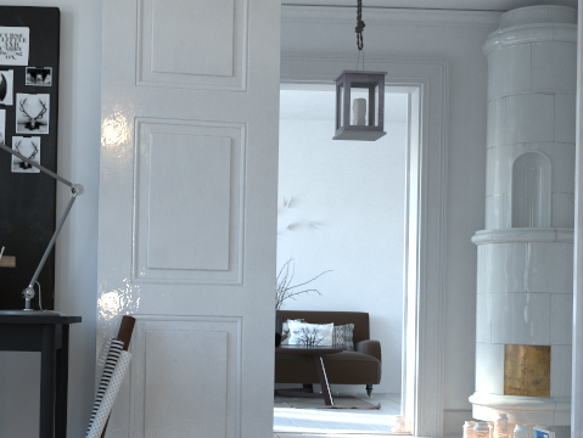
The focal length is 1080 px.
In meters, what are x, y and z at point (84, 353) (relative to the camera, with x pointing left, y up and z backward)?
(0.78, -0.50, -3.98)

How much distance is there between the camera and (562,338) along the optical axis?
6704 mm

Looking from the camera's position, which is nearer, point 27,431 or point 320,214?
point 27,431

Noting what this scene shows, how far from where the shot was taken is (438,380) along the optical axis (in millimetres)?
7169

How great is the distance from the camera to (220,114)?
4012 mm

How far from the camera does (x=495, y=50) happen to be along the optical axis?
7097 millimetres

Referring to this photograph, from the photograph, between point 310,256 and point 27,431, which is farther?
point 310,256

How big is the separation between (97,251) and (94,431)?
673mm

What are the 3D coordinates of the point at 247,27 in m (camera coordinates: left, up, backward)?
(0.17, 0.71, -4.07)

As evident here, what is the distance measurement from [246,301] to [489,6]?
398cm

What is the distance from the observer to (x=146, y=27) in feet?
13.0

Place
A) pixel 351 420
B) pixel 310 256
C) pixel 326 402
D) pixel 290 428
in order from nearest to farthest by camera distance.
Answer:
1. pixel 290 428
2. pixel 351 420
3. pixel 326 402
4. pixel 310 256

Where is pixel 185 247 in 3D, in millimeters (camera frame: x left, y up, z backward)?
(387, -104, -3935)

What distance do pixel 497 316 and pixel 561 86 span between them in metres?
1.46

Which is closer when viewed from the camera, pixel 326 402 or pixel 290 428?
pixel 290 428

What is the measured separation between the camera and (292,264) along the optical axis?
440 inches

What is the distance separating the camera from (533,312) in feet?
22.0

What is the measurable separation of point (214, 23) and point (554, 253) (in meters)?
3.42

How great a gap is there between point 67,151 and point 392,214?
7.56 m

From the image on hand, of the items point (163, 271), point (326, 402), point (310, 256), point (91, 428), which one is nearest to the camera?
point (91, 428)

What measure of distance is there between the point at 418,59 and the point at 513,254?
148 cm

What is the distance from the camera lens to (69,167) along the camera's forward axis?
13.2ft

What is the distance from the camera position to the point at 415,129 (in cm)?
742
